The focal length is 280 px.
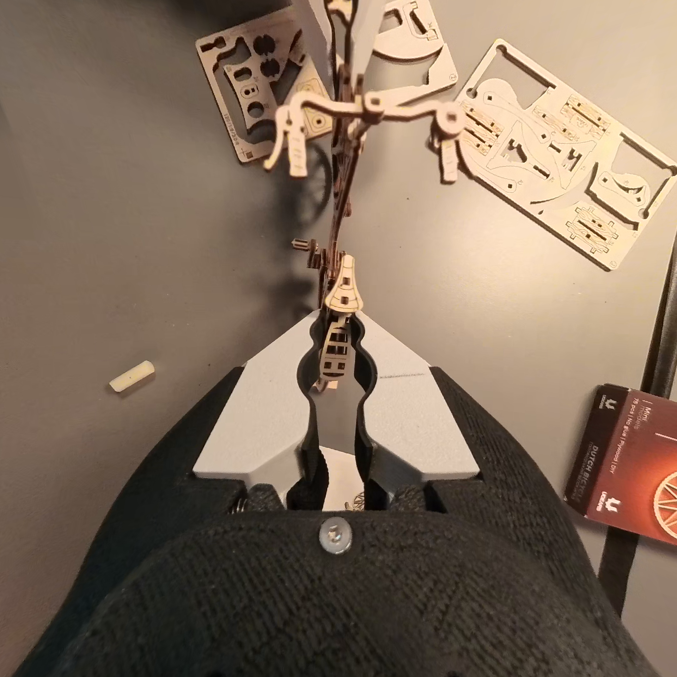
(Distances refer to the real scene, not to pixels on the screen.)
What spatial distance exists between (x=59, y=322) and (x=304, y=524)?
0.247m

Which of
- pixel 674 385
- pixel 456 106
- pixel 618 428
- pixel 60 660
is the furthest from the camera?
pixel 674 385

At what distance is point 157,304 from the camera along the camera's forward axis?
0.202m

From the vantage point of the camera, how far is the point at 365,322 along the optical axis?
12.1 centimetres

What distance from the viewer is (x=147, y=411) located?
0.203m

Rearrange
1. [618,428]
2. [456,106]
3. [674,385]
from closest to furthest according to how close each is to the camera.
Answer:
[456,106] → [618,428] → [674,385]

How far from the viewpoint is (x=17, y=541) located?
0.201m

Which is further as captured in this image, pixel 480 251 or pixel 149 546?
pixel 480 251

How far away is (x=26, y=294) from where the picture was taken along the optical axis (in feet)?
0.656

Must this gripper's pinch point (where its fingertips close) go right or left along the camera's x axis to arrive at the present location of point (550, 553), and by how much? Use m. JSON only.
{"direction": "right", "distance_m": 0.038}

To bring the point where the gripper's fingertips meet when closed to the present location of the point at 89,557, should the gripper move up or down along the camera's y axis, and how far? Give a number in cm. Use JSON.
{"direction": "down", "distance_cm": 5.3}

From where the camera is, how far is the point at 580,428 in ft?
0.691

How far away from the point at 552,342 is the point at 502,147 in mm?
146

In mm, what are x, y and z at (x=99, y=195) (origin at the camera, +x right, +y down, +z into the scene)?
(-168, -101, 200)

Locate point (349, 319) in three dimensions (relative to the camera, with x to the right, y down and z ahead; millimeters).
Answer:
(5, -8, 127)

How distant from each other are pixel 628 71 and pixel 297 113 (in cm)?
28.2

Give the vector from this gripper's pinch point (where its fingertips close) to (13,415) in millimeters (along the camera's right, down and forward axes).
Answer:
(-229, 68, 47)

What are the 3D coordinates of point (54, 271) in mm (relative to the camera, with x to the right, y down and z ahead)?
(-200, -47, 200)

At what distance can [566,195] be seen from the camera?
210 mm

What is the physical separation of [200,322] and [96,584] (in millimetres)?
175

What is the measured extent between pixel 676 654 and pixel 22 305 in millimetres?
542

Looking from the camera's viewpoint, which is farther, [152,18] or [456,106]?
[152,18]

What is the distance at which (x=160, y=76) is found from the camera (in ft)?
0.657

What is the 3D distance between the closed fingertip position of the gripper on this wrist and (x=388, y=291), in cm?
6.8

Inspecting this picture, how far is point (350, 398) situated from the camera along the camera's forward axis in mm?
207

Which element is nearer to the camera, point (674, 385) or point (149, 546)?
point (149, 546)

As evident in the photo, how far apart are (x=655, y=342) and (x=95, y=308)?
40.9 cm
